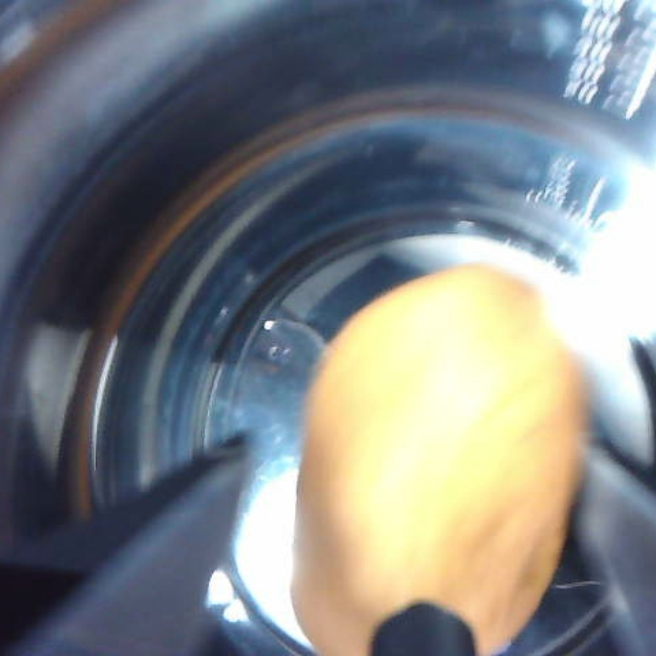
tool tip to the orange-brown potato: 3.1 cm
